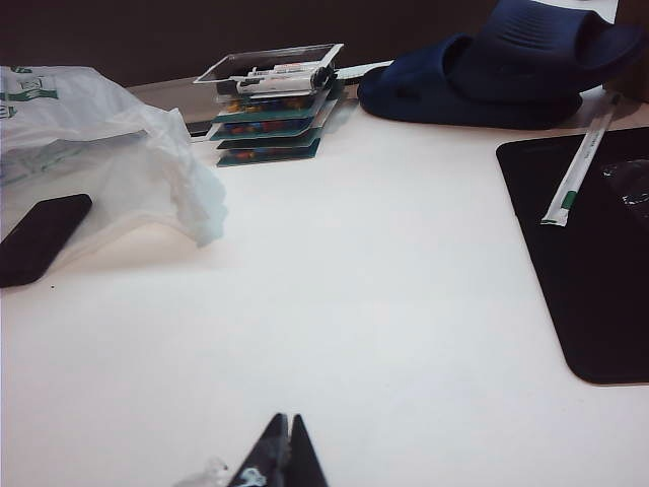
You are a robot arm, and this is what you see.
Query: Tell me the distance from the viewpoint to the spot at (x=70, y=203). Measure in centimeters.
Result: 54 centimeters
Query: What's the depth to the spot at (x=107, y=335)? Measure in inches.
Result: 15 inches
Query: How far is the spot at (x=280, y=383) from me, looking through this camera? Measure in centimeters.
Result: 31 centimeters
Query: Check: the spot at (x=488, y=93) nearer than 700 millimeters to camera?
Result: Yep
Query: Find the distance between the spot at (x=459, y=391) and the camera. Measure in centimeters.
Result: 28 centimeters
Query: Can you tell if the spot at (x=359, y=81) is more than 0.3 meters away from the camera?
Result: Yep
